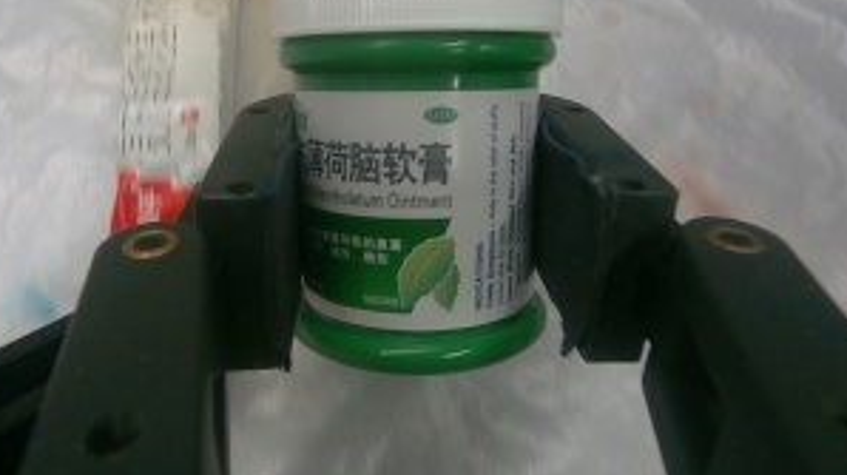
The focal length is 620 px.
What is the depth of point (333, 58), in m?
0.09
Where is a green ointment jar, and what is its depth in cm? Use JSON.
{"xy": [416, 7], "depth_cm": 8.0}
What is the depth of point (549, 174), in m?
0.09
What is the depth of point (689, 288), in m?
0.07
